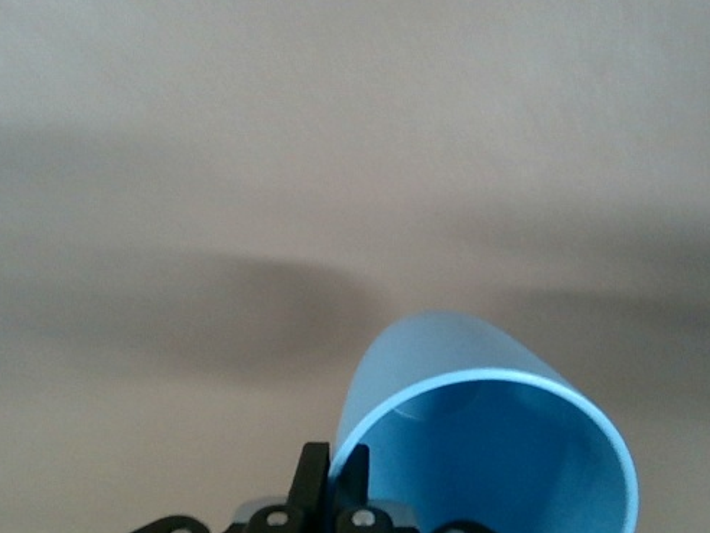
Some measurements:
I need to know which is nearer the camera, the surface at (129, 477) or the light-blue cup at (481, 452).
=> the light-blue cup at (481, 452)
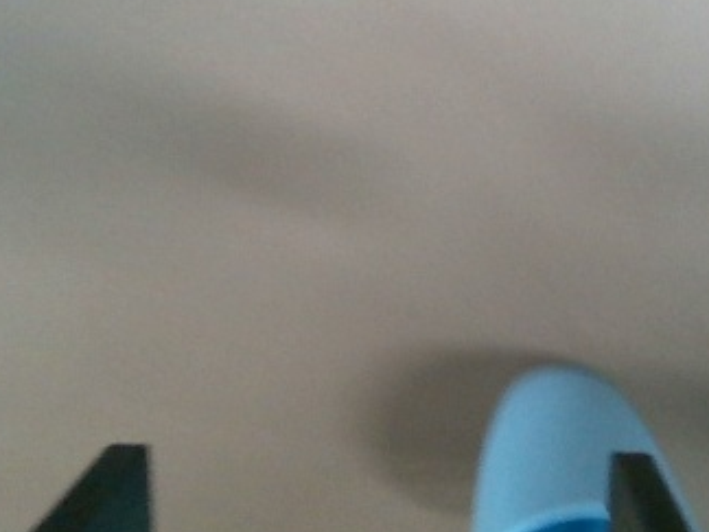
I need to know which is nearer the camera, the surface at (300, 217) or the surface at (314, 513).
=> the surface at (300, 217)
